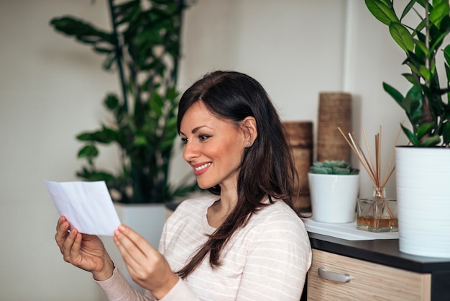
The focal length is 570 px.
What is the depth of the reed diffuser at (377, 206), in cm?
164.1
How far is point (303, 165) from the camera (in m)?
2.174
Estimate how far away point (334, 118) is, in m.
2.121
